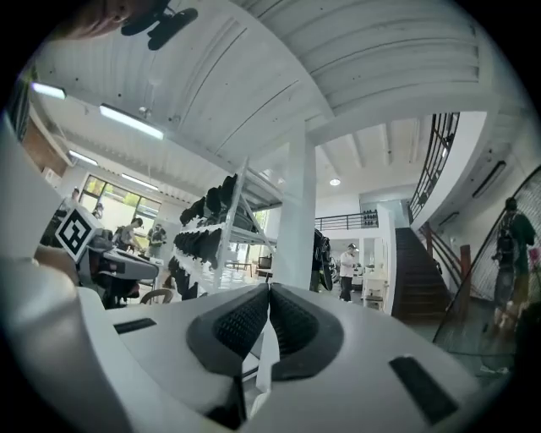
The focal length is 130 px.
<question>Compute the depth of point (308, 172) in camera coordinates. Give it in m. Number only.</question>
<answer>1.148</answer>
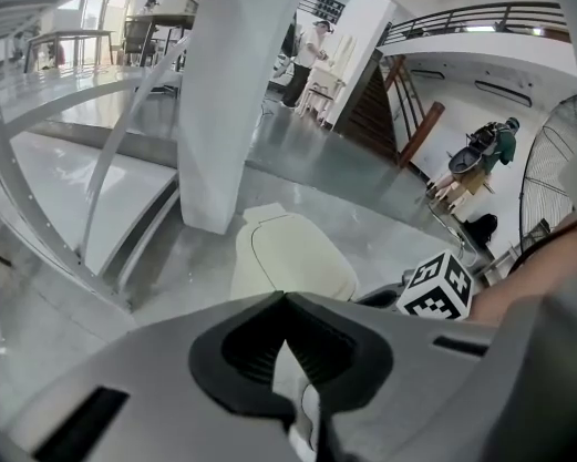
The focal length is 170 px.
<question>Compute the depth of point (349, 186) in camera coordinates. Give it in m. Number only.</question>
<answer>0.983</answer>
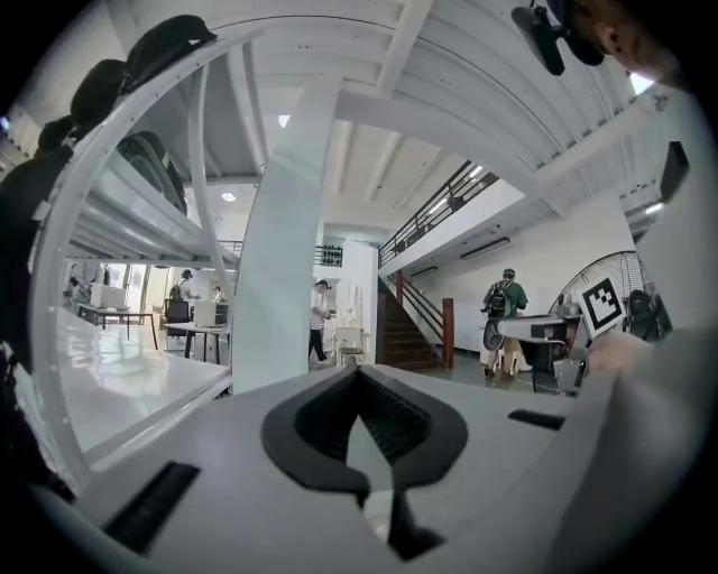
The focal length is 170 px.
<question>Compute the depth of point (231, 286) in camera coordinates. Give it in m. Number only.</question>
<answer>0.460</answer>
